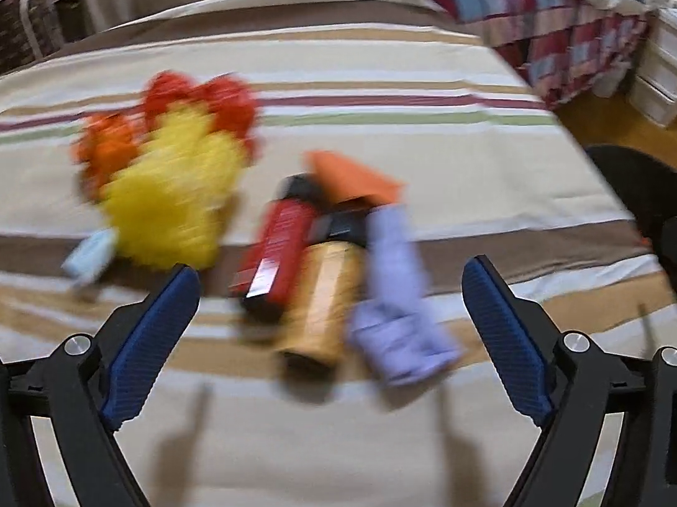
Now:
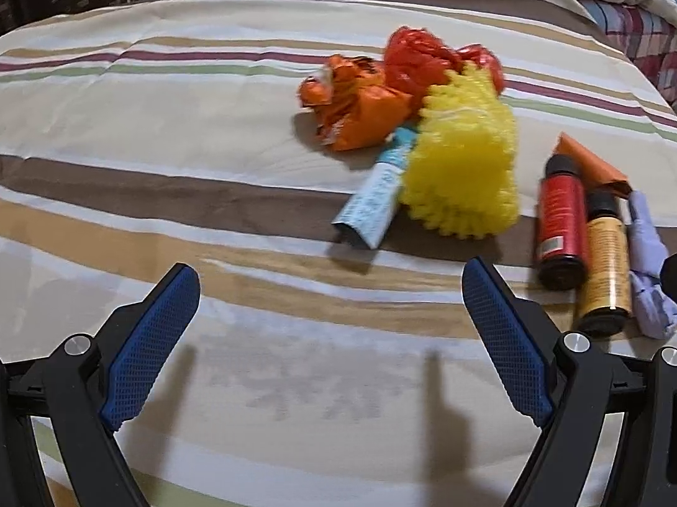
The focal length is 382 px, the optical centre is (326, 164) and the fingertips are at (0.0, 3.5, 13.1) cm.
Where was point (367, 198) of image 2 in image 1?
[92, 242]
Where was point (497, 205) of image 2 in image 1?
[179, 242]
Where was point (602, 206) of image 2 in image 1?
[332, 229]
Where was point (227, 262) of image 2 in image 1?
[13, 299]
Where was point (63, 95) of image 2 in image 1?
out of view
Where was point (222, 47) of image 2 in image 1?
[52, 111]
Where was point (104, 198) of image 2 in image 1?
out of view
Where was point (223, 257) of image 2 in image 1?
[12, 296]
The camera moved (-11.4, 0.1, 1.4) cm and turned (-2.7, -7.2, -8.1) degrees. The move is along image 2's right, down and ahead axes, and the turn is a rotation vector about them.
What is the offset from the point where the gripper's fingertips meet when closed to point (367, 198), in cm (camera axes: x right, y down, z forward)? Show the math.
In image 1: (92, 242)
Lens distortion: too large to triangulate
Estimated depth ≈ 15.5 cm
Right of the camera = (x - centre x) * depth / focal length = (367 - 326) * 15.5 / 382 = 1.7 cm
Down from the camera = (y - centre y) * depth / focal length = (198 - 164) * 15.5 / 382 = 1.4 cm
From the fingertips = (right, down, depth) - fingertips = (1.7, 1.4, 15.5) - (0.0, 3.5, 13.1) = (1.7, -2.1, 2.4) cm
Between the fingers? no
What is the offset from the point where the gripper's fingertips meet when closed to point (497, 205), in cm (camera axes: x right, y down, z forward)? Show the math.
In image 1: (179, 242)
Lens distortion: too large to triangulate
Estimated depth ≈ 14.2 cm
Right of the camera ≈ 6.9 cm
Down from the camera ≈ 1.7 cm
From the fingertips = (right, down, depth) - fingertips = (6.9, 1.7, 14.2) - (0.0, 3.5, 13.1) = (6.9, -1.8, 1.1) cm
Between the fingers? no
